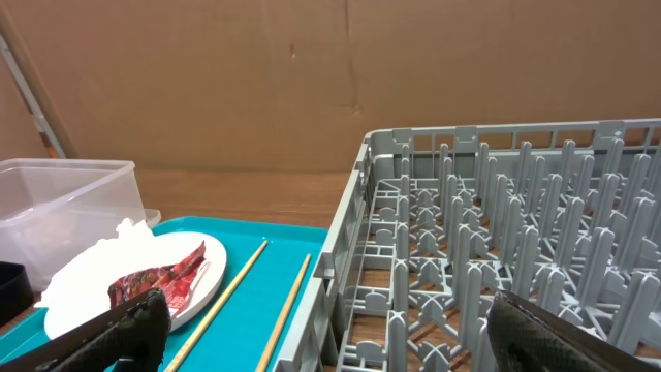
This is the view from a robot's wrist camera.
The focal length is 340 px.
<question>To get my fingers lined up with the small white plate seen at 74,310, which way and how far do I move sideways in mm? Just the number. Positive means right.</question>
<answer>-266</answer>
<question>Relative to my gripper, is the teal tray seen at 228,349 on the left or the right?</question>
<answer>left</answer>
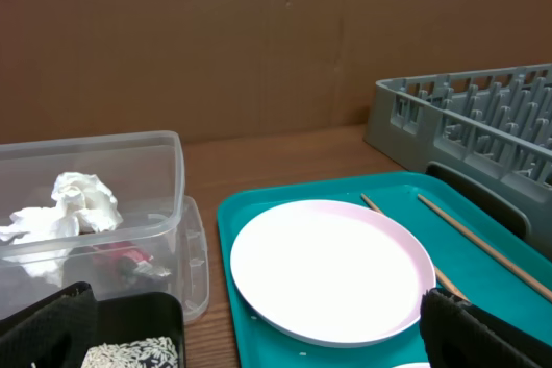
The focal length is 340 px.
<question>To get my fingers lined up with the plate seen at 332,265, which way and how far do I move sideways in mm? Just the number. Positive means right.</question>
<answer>71</answer>
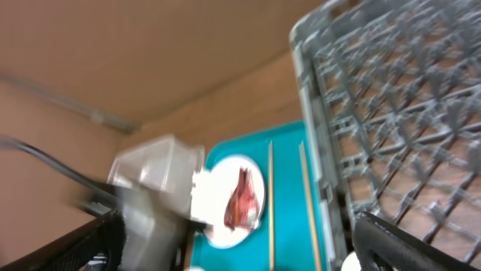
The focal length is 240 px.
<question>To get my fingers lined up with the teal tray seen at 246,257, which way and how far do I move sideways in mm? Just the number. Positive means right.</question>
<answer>13</answer>
